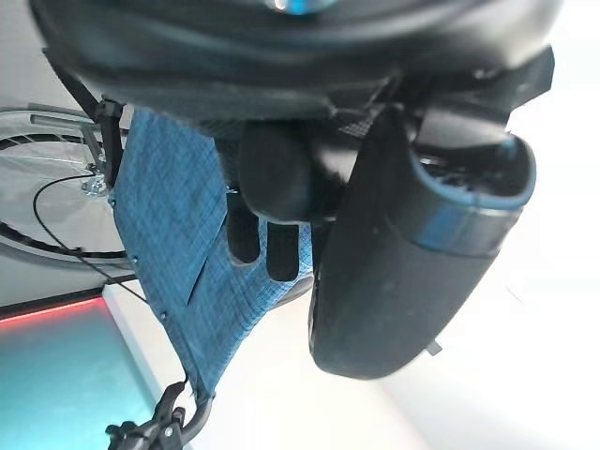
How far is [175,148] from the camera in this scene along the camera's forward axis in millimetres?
395

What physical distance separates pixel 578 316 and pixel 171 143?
182.8 cm

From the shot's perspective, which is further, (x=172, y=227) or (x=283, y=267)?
(x=172, y=227)

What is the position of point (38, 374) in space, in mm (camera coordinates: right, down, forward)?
(-1069, 544, 1077)

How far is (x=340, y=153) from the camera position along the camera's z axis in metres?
0.071

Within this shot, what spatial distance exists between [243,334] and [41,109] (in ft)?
2.738

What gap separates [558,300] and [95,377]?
7.120 feet

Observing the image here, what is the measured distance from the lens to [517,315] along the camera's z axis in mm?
1492

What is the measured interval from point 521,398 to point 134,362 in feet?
6.212

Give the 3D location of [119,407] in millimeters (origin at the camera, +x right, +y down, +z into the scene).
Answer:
(-808, 719, 1168)

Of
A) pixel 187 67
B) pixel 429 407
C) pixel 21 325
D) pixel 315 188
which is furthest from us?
pixel 429 407

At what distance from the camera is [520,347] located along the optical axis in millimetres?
1457

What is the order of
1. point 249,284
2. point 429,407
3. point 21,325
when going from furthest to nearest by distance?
point 429,407 → point 21,325 → point 249,284

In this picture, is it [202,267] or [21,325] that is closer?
[202,267]

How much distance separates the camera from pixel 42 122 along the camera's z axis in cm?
70.7

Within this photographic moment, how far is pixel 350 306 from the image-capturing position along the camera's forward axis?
2.66 inches

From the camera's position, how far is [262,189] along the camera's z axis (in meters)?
0.073

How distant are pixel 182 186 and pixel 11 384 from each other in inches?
50.37

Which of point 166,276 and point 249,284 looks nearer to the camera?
point 249,284

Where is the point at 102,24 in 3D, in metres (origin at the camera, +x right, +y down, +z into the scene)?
(-0.032, -0.032, 0.043)

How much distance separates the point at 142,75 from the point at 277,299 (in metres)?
0.233

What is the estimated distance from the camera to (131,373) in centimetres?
127.3

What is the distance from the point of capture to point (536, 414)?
1.367m
